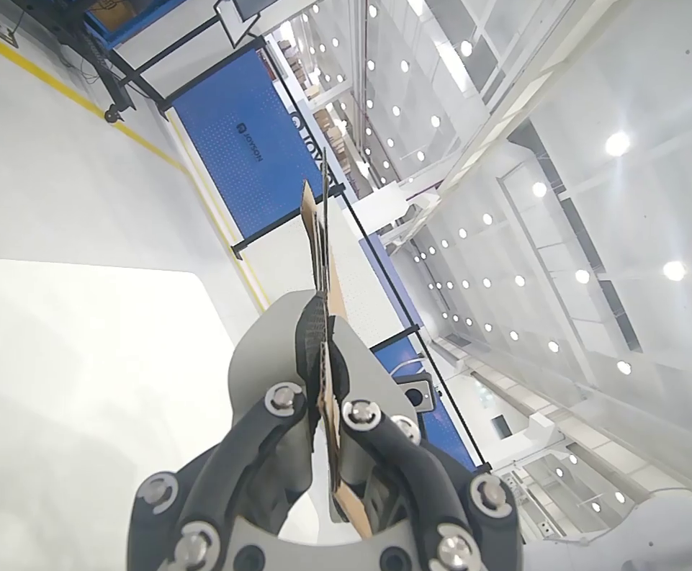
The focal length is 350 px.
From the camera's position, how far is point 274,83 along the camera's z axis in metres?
3.244

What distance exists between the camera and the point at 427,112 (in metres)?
5.681

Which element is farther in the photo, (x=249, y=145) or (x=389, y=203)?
(x=389, y=203)

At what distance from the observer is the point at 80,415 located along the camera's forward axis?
294mm

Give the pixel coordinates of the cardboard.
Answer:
(324,273)

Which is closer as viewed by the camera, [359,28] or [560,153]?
[560,153]

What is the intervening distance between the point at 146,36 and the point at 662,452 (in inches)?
289.78

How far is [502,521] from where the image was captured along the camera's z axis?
0.063 m

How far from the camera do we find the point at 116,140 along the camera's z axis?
2087 mm

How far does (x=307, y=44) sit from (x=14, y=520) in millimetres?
6024

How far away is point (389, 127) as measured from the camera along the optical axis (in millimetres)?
6737

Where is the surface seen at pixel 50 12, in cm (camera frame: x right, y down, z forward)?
(-149.1, -140.0, 164.7)

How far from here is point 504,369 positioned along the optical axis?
7028mm

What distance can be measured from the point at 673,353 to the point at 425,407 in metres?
5.357

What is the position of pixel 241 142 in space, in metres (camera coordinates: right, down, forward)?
(-0.960, -1.314, 3.230)

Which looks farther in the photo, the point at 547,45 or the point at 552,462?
the point at 552,462

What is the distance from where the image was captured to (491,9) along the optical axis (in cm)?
387.6

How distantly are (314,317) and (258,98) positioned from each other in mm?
3637
